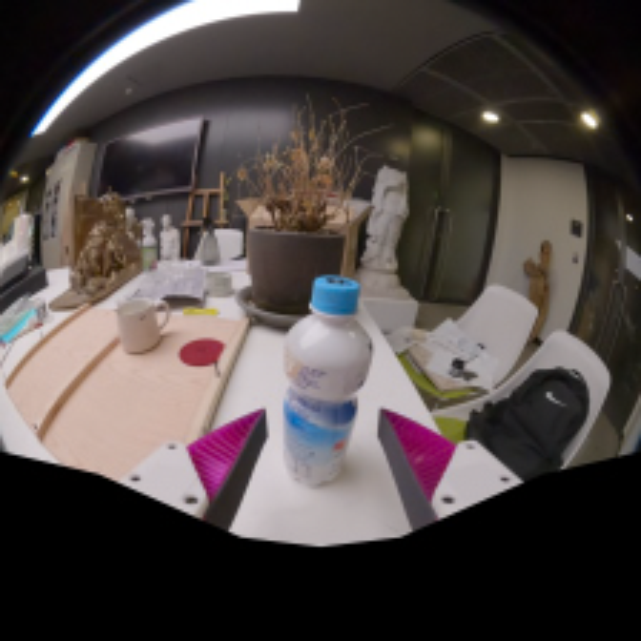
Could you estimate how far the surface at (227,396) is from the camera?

32.8 centimetres

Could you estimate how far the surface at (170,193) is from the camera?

201.6 centimetres

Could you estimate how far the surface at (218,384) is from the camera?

32.2 centimetres

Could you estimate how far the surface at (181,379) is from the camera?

33.7 centimetres

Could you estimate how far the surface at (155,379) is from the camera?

32.2 centimetres

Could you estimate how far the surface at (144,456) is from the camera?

19.6 centimetres

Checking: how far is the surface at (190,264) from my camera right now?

98.4 centimetres

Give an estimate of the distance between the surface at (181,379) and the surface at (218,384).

7.5 centimetres

